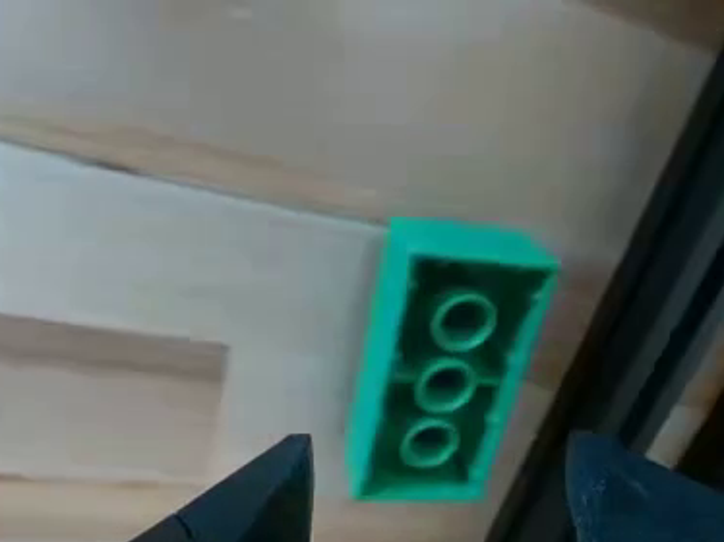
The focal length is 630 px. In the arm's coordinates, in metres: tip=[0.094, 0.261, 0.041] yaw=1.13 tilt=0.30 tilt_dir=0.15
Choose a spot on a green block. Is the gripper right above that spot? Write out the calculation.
Green block: pixel (444, 362)
Going straight down, the gripper lands at: (416, 362)
Gap right in the image ~ 0.006 m
Gap up in the image ~ -0.001 m
Image right, in the arm's axes = (cos(yaw), sin(yaw)) = (cos(1.13), sin(1.13)) = (0.427, 0.904)
Image up, in the arm's axes = (-sin(yaw), cos(yaw)) = (-0.904, 0.427)
Move = gap right * image right + gap up * image up = 0.006 * (0.427, 0.904) + (-0.001) * (-0.904, 0.427) = (0.003, 0.005) m
Target = tip + move = (0.094, 0.261) + (0.003, 0.005) = (0.097, 0.266) m
Distance to move = sqrt(0.003**2 + 0.005**2) = 0.006 m
Lined up (within 0.02 m)? 0.006 < 0.02, so yes
